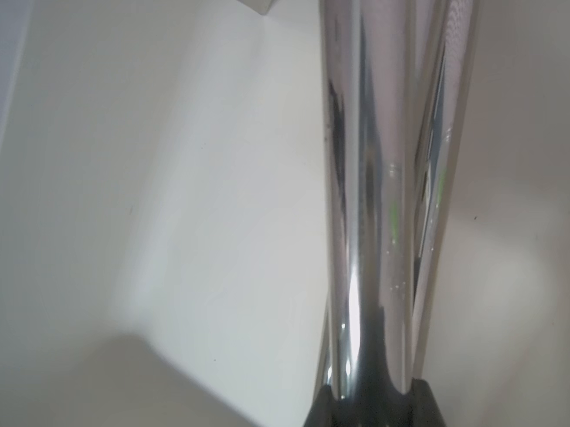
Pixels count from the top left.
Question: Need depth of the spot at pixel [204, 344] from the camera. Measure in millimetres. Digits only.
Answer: 214

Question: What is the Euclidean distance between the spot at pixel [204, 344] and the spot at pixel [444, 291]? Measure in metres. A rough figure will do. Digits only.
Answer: 0.16

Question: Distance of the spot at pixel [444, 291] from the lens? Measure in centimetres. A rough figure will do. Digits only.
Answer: 16

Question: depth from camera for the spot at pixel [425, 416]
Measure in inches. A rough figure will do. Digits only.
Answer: 3

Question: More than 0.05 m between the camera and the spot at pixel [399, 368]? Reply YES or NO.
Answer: YES

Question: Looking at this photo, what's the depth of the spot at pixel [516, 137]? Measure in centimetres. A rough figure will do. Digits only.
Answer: 13

